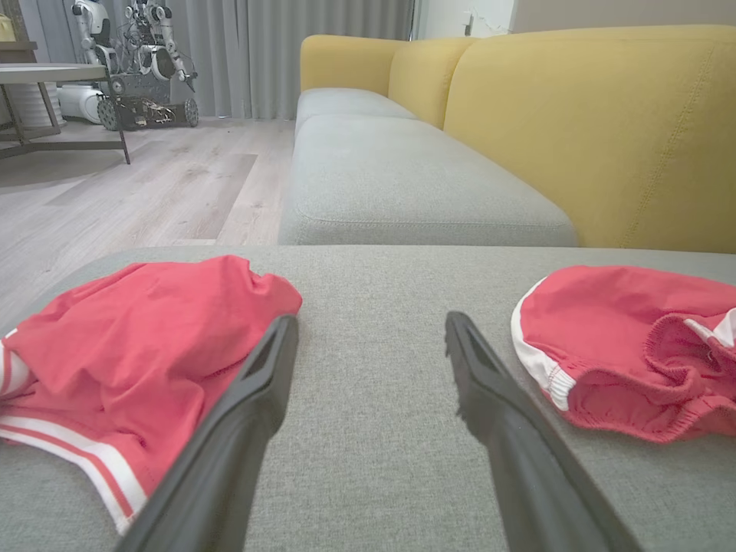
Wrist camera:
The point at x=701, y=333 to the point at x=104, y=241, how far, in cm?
147 centimeters

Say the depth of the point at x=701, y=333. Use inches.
10 inches

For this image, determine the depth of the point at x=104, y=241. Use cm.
122 centimeters

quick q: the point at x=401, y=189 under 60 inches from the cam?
yes

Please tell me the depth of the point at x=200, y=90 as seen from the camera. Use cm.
332 centimeters

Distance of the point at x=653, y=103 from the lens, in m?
0.61 meters

